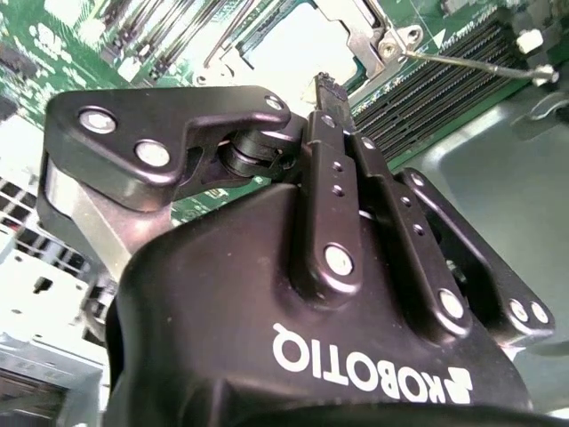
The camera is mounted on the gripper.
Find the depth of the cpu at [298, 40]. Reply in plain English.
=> That's 16.6 cm.
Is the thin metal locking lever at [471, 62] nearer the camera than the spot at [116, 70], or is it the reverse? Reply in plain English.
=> Should be the thin metal locking lever at [471, 62].
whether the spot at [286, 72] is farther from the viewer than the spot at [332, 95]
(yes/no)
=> yes
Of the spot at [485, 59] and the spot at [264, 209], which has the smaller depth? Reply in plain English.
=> Should be the spot at [264, 209].
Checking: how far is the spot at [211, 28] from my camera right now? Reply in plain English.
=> I'd say 16.7 cm.
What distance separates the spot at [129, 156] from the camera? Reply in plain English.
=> Estimated at 6.7 cm.
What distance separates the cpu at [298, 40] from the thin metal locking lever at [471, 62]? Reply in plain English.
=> Estimated: 7.6 cm.
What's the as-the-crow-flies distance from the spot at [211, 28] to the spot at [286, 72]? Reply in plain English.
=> They're about 4.1 cm apart.
